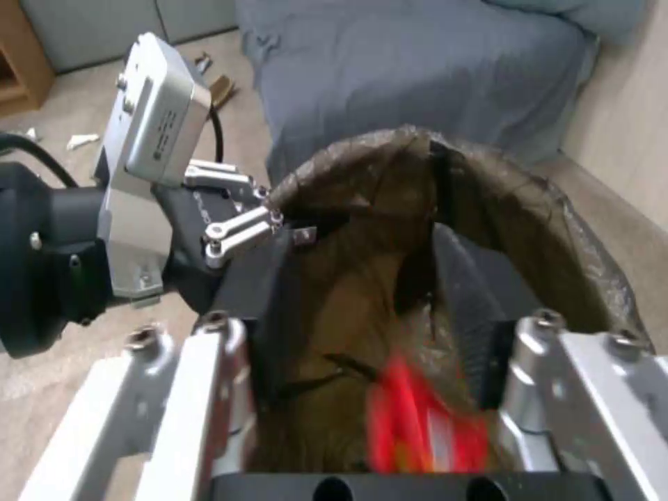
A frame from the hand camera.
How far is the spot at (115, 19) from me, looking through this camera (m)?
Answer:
1.70
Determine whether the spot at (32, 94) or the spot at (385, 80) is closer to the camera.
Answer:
spot at (385, 80)
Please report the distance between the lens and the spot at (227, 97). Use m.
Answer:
1.41
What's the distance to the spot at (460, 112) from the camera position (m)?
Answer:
0.72
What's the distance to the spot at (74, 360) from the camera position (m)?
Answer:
0.69
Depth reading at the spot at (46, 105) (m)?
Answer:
1.55
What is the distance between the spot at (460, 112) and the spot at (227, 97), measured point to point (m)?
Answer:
1.02
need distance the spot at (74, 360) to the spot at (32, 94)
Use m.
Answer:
1.34
